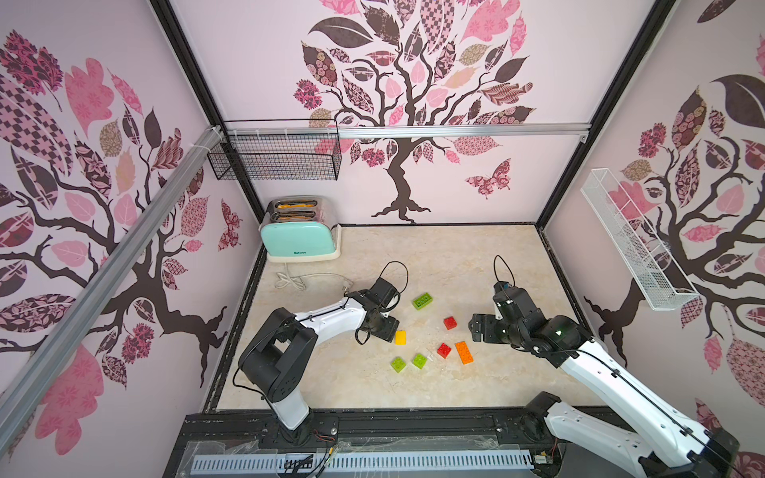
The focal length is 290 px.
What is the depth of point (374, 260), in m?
1.124
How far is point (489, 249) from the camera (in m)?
1.163
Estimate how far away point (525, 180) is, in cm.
112.3
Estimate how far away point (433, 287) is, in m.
1.041
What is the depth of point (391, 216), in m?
1.239
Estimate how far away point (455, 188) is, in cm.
115.4
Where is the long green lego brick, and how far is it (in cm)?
(420, 303), 97.7 cm
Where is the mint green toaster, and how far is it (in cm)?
(292, 225), 100.6 cm
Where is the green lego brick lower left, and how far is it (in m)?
(399, 363), 0.855 m
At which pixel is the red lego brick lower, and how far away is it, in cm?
(444, 350), 87.2 cm
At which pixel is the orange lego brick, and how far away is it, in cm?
(463, 349), 88.9 cm
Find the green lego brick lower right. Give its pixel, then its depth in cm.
(420, 361), 85.6 cm
